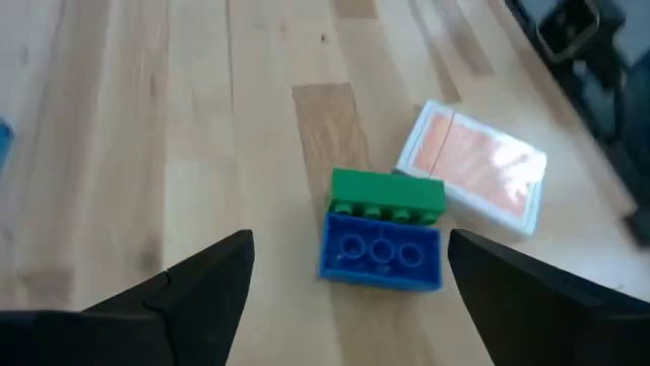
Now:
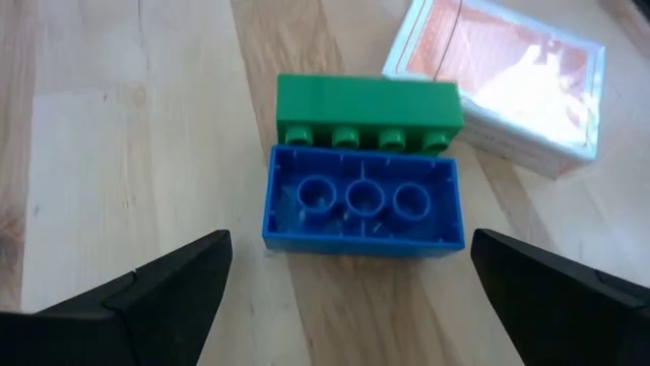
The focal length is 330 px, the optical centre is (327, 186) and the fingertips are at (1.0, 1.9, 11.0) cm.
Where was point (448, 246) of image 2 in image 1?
[433, 285]
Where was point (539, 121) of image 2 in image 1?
[497, 207]
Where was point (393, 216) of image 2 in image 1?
[398, 263]
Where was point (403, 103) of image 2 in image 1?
[409, 193]
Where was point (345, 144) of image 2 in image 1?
[372, 216]
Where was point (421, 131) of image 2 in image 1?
[420, 211]
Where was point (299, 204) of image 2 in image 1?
[341, 252]
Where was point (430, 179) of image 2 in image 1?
[422, 242]
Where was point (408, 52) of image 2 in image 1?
[415, 152]
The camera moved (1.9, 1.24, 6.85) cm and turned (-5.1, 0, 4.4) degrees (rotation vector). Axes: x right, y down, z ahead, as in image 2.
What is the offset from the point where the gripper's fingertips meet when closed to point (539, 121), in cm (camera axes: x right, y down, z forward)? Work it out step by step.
Match in image 1: (497, 207)
Lens distortion: small
Without the rotation = (497, 207) rotated by (5.1, 0, -4.4) degrees = (497, 165)
Shift in y = 165 - 121 = 44 px
Pixels from centre = 165 - 186 = -21 px
Depth = (focal length × move down - pixels from centre × move ahead) / shift = (330 × 1.24 - (-21) × 6.85) / 44 = (409.2 - (-143.85)) / 44 = 553.05 / 44 = 12.6 cm
Right of the camera = (x - centre x) × depth / focal length = (539 - 327) × 12.6 / 330 = 8.1 cm
Down from the camera = (y - centre y) × depth / focal length = (121 - 186) × 12.6 / 330 = -2.5 cm
From the fingertips = (right, down, depth) - fingertips = (8.1, -2.5, 12.6) - (1.0, 1.9, 11.0) = (7.1, -4.4, 1.6) cm
Would closing now pinch that exact spot? no
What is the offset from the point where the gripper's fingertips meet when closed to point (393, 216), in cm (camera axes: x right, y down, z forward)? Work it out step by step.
Match in image 1: (398, 263)
Lens distortion: small, but the point shifts too little to triangulate reliably
Depth by eye ≈ 10.7 cm
Right of the camera = (x - centre x) × depth / focal length = (393 - 327) × 10.7 / 330 = 2.1 cm
Down from the camera = (y - centre y) × depth / focal length = (216 - 186) × 10.7 / 330 = 1.0 cm
From the fingertips = (right, down, depth) - fingertips = (2.1, 1.0, 10.7) - (1.0, 1.9, 11.0) = (1.1, -0.9, -0.3) cm
Would closing now pinch that exact spot? yes
